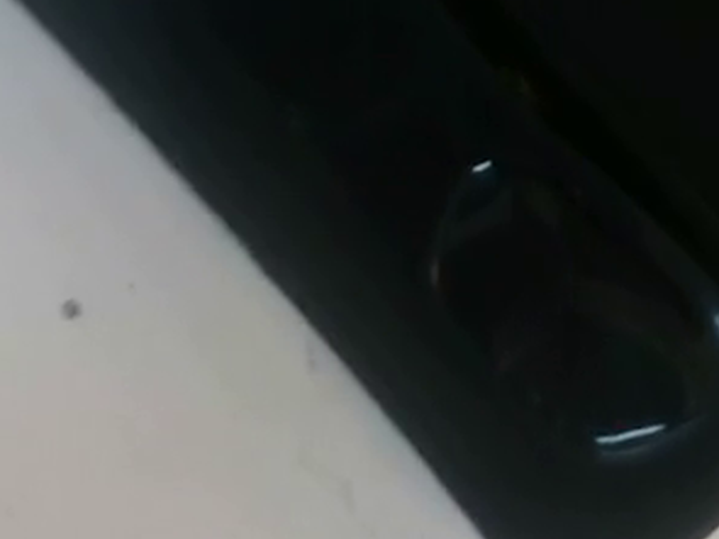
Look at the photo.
What is the depth value of the surface at 571,491 in mm? Roughly is fine. Return JSON. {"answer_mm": 265}
How far is the surface at 135,340 from where the picture was taken in mm? Roughly is fine. Return JSON. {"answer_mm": 291}
closer one? the surface at 693,396 / the surface at 8,42
Return JSON. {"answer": "surface at 693,396"}
Tell me if the surface at 286,537 is beyond 410mm from the camera. Return JSON. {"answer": false}
Please compute the straight-line distance between the surface at 186,452 and the surface at 8,42. (Unit: mm) Roughly is fine. Return JSON. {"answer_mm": 88}
What is the distance between the camera and the surface at 186,452 in mm? Roughly is fine. Return JSON. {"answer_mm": 288}
What's the camera depth reading for the surface at 264,130 in mm? Roughly is fine. Return JSON. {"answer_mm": 277}
